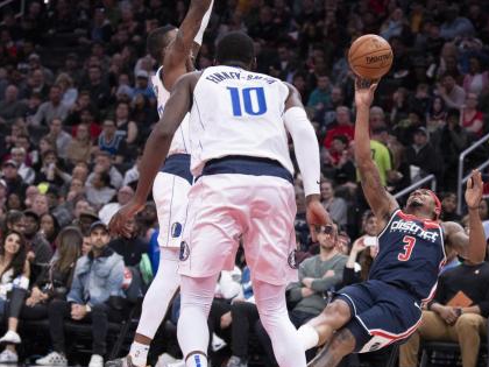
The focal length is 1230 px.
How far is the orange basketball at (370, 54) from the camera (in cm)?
755.1
